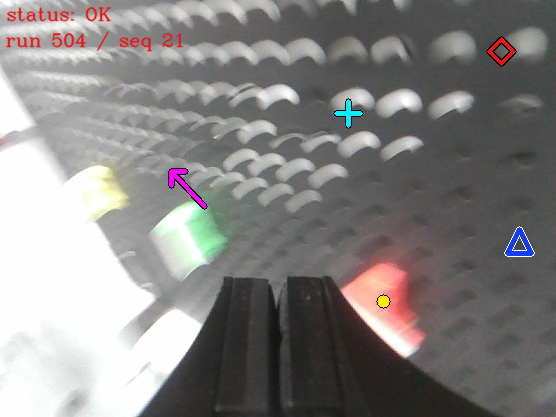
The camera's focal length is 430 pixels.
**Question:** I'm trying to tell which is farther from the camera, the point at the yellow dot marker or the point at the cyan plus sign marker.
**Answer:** Probably the point at the yellow dot marker.

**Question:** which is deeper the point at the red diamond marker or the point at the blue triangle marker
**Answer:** The point at the blue triangle marker is more distant.

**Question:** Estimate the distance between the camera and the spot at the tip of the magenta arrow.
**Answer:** 26.5cm or so.

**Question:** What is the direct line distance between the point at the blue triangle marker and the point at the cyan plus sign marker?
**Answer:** roughly 7.2cm

